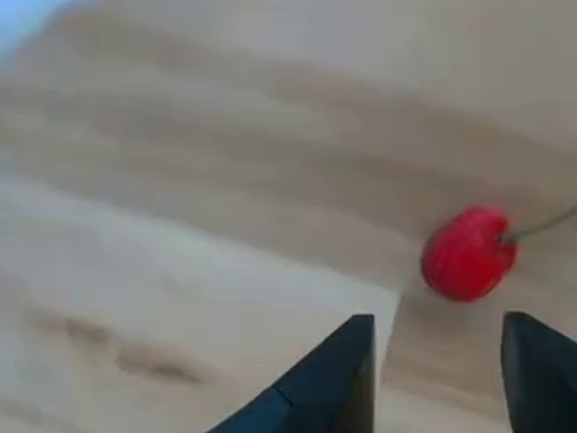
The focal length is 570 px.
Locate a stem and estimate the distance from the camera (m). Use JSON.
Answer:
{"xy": [574, 210], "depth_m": 0.133}

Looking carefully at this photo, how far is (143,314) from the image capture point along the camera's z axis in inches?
7.52

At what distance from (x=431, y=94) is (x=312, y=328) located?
0.251 ft

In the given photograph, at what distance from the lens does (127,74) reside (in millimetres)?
167

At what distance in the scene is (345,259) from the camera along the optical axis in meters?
0.160

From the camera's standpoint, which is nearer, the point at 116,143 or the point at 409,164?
the point at 409,164

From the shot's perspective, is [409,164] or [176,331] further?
[176,331]

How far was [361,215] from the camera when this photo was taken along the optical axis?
15.4 centimetres

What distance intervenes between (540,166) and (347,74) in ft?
0.175

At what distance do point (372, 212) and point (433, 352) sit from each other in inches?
1.78

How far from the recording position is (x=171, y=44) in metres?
0.160

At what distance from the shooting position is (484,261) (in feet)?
0.457

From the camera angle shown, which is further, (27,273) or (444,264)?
(27,273)

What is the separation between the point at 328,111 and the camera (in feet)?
0.488

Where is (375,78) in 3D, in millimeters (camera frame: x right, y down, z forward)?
(22, -34, 142)

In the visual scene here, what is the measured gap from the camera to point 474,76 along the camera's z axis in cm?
13.3

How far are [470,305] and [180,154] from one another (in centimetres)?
9.1

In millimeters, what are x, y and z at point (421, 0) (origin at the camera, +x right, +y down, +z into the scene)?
(31, -51, 132)
